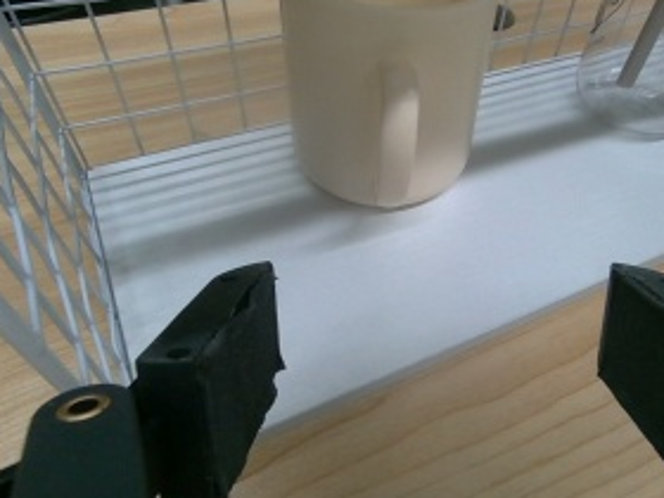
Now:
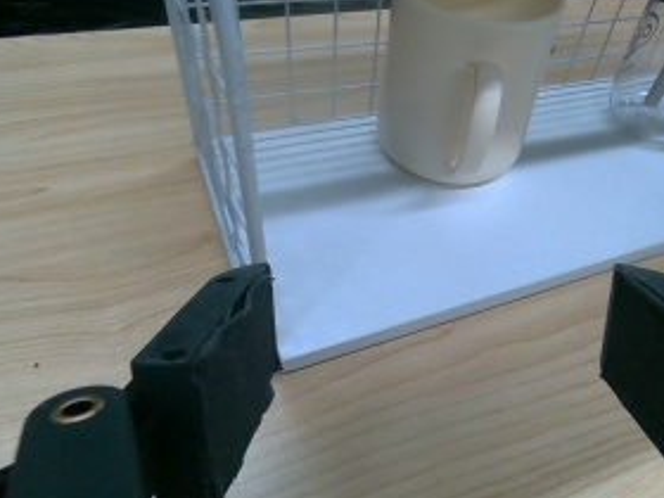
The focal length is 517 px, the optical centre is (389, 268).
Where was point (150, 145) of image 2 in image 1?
[24, 178]
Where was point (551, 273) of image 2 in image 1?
[507, 317]
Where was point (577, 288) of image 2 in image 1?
[542, 325]
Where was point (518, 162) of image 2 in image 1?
[467, 170]
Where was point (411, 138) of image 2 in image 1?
[327, 156]
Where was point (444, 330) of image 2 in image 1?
[378, 399]
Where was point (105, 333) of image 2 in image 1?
out of view
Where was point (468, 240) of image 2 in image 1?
[405, 280]
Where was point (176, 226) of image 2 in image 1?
[47, 284]
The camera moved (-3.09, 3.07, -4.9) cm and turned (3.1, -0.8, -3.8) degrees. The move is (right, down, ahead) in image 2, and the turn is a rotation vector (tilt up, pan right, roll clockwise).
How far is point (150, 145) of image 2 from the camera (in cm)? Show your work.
Match in image 1: (24, 178)
Lens distortion: small
With the camera's turn undone = (24, 178) rotated by (-3.1, 0.8, 3.8) degrees = (44, 184)
Parallax in x = 44 − 150 = -106 px
Pixels from centre = 44 − 389 = -345 px
Depth = (focal length × move right − pixels from centre × move ahead) / parallax = (517 × (-3.09) − (-345) × (-4.9)) / (-106) = (-1597.53 − 1690.5) / (-106) = -3288.03 / (-106) = 31.0 cm
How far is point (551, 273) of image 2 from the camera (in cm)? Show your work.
Match in image 1: (507, 317)
Lens distortion: small
With the camera's turn undone = (507, 317) rotated by (-3.1, 0.8, 3.8) degrees = (511, 354)
Parallax in y = 354 − 273 = 81 px
Pixels from centre = 354 − 268 = 86 px
Depth = (focal length × move down − pixels from centre × move ahead) / parallax = (517 × 3.07 − 86 × (-4.9)) / 81 = (1587.19 − (-421.4)) / 81 = 2008.59 / 81 = 24.8 cm
